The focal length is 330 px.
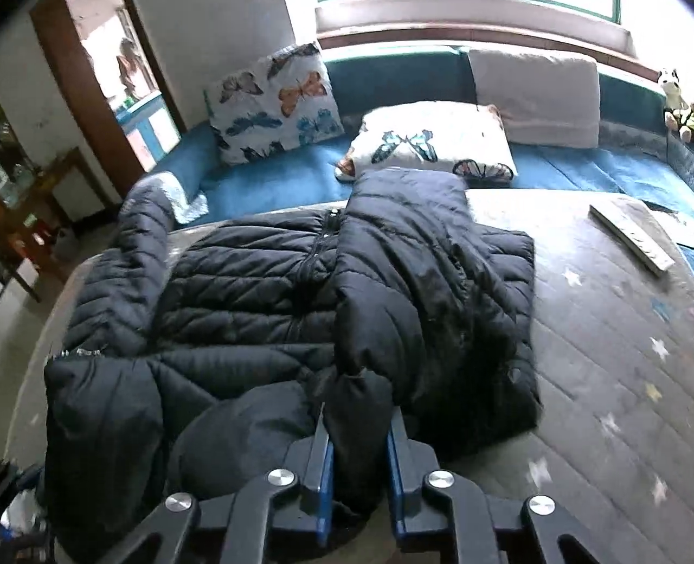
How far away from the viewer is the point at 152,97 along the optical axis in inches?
94.45

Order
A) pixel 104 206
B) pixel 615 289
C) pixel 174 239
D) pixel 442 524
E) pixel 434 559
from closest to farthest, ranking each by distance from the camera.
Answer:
pixel 442 524
pixel 434 559
pixel 615 289
pixel 174 239
pixel 104 206

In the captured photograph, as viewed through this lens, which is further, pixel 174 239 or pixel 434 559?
pixel 174 239

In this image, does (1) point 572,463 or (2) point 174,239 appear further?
(2) point 174,239

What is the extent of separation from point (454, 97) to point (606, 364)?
1.37m

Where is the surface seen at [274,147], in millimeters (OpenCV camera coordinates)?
(-339, -636, 1448)

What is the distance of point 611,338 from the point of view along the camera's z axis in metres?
0.25

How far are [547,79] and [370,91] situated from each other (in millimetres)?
771

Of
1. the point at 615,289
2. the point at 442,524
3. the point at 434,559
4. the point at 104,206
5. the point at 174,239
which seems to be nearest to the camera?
the point at 442,524

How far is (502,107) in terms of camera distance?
1.15 m

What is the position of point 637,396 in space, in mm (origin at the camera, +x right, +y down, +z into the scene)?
(263, 93, 202)

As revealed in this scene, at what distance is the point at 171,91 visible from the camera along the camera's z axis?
5.035ft

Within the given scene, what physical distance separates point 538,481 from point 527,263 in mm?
201

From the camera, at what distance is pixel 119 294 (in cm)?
36.6

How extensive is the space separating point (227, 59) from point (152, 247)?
1.52m

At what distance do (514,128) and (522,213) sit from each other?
1.07m

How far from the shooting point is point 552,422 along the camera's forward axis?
0.705ft

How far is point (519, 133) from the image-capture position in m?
1.16

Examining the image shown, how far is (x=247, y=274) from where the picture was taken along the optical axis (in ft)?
1.09

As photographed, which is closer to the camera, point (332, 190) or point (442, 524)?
point (442, 524)

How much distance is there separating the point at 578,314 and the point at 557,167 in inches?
38.85

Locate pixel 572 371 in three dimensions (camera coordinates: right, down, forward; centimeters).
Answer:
(20.0, 7.3, 23.8)

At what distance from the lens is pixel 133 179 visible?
85.56 inches
